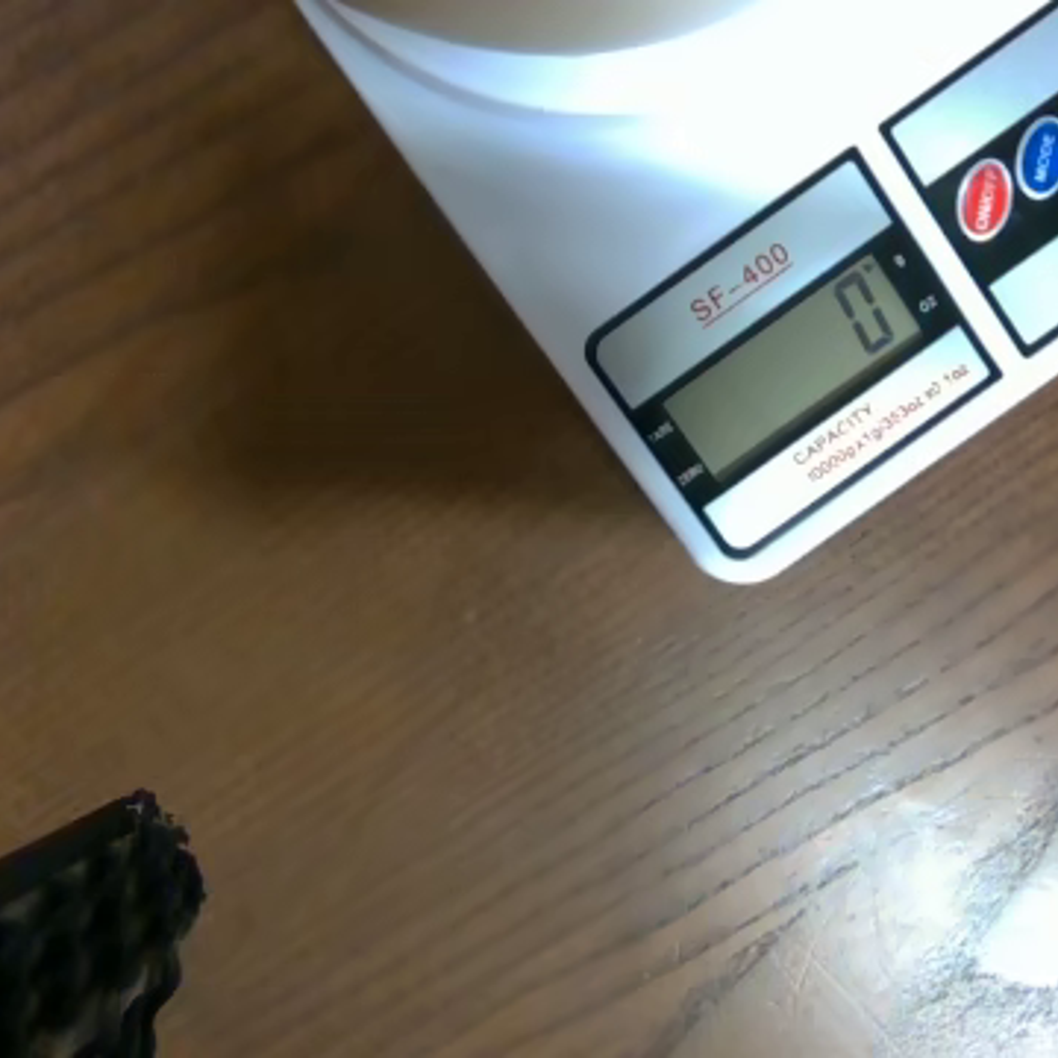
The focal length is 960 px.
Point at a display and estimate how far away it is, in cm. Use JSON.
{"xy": [844, 333], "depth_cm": 19.3}
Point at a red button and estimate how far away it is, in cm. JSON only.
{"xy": [985, 192], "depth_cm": 19.1}
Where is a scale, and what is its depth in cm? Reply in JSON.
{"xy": [818, 216], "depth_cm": 19.0}
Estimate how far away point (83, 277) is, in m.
0.214
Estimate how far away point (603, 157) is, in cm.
18.8
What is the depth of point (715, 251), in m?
0.190
